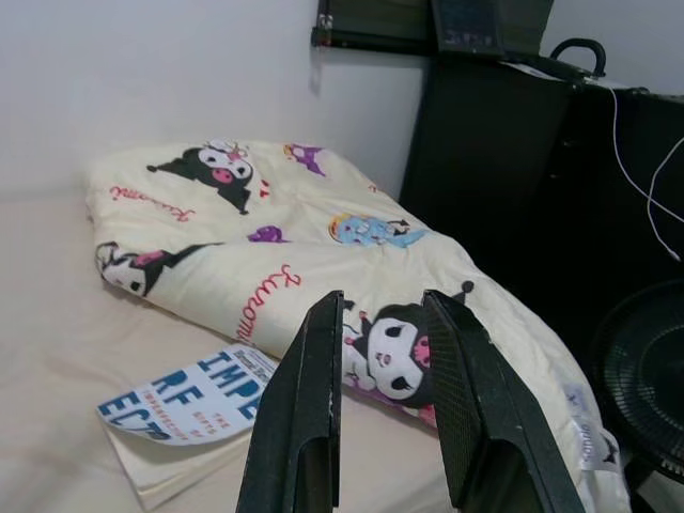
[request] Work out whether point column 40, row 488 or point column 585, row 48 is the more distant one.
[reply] Depth comparison of point column 40, row 488 and point column 585, row 48: the farther is point column 585, row 48.
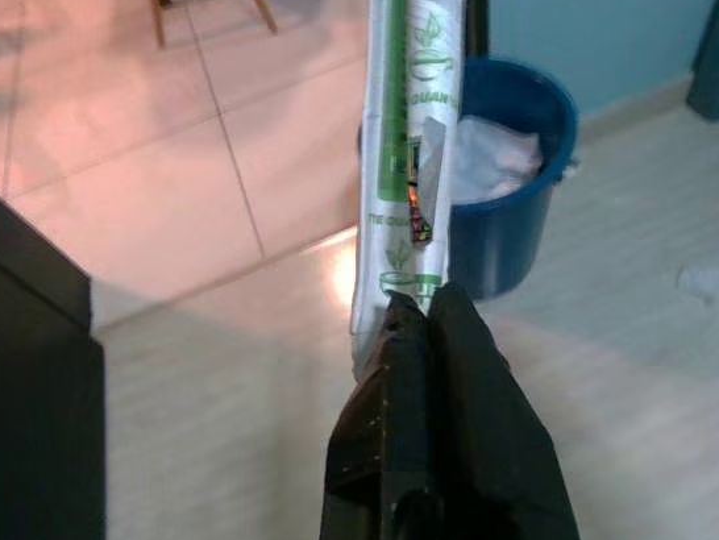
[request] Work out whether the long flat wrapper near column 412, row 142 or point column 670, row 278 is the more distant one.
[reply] Depth comparison of the long flat wrapper near column 412, row 142 and point column 670, row 278: the farther is point column 670, row 278.
